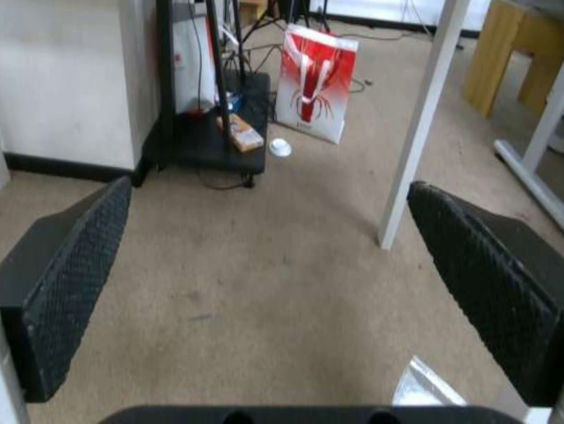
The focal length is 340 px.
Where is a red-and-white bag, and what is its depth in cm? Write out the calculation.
Position in the image: (318, 59)
Opposite edges: (280, 78), (348, 90)
Span in the image = √((348 − 280)² + (90 − 78)²) = 69 px
Real span ≈ 27.8 cm
Distance from the camera = focal length × real span ÷ span in the image = 340 × 27.8 ÷ 69 = 137.0 cm
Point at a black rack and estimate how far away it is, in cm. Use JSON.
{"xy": [183, 140], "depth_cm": 120.3}
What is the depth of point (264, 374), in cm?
71.9
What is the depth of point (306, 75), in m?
1.351
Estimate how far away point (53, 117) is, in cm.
105.6
